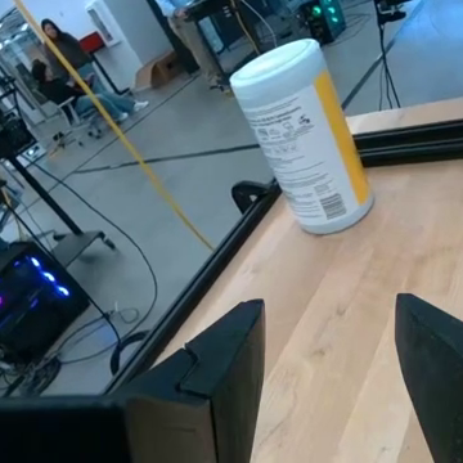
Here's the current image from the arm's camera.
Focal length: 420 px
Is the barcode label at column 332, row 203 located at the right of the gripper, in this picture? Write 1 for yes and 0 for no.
1
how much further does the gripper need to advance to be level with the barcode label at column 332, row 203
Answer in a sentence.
Counting only the direction the gripper points, the barcode label at column 332, row 203 is ahead of the jaw tips by 0.387 m.
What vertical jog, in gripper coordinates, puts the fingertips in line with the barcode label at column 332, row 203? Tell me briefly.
Move 0.079 m down.
